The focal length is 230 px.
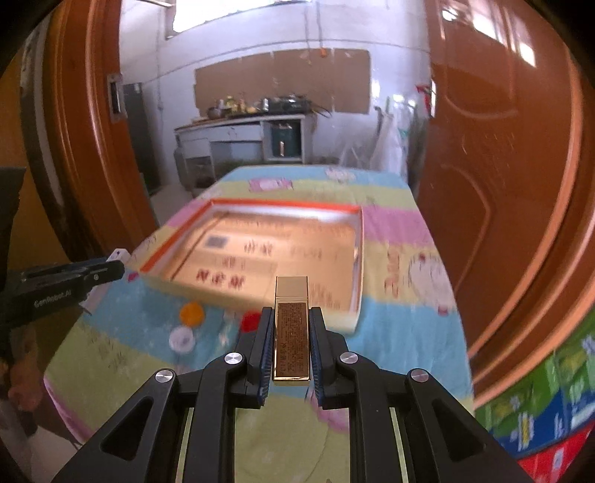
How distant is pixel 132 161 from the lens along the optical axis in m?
0.331

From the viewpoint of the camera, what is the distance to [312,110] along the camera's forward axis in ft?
5.830

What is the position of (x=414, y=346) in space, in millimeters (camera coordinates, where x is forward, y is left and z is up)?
(207, -129, -99)

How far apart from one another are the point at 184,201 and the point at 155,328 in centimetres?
219.7

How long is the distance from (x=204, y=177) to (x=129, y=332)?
2.115 m

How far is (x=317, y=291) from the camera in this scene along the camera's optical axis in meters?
0.277

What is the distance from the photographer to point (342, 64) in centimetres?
148.3

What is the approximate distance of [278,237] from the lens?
14.49 inches

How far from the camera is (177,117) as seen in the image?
2.072 meters

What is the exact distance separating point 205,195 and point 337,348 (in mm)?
553

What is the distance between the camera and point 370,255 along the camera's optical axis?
32.9 cm

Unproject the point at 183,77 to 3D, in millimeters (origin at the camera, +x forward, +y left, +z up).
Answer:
(1754, 1228, 1972)

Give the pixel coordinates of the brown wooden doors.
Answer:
(495, 156)

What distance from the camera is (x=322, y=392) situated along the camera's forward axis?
0.223 ft

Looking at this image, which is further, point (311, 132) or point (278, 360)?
point (311, 132)

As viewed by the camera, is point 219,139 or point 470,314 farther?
point 219,139

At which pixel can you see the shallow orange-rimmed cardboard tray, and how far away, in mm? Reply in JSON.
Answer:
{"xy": [260, 203], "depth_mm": 421}

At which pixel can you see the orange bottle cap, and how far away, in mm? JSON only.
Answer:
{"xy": [192, 313], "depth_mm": 248}

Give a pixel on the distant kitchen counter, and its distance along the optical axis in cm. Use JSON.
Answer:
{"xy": [238, 121], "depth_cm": 153.7}

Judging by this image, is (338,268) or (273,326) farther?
(338,268)

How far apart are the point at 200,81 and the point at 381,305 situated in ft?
8.797
